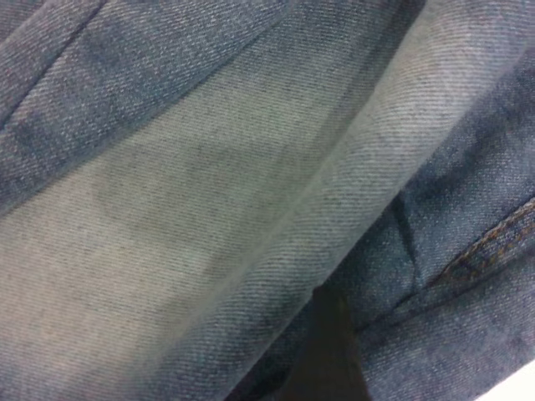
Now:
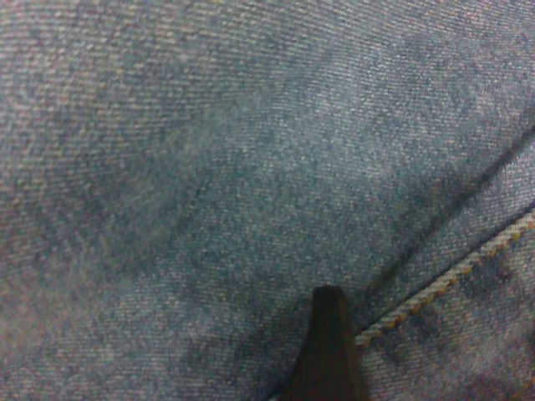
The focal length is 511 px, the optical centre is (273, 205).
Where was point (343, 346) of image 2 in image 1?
on the gripper
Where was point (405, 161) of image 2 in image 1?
out of view
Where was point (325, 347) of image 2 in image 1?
on the gripper
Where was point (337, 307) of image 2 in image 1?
on the gripper
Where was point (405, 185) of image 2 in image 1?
out of view
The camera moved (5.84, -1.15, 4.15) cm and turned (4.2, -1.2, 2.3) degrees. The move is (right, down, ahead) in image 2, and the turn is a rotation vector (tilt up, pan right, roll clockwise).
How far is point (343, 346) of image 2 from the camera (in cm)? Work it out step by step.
Match in image 1: it moves with the camera, so can't triangulate
Depth by eye ≈ 9.7 cm
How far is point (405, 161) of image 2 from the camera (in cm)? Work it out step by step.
Match in image 1: out of view, so can't triangulate
Depth by eye ≈ 11.8 cm
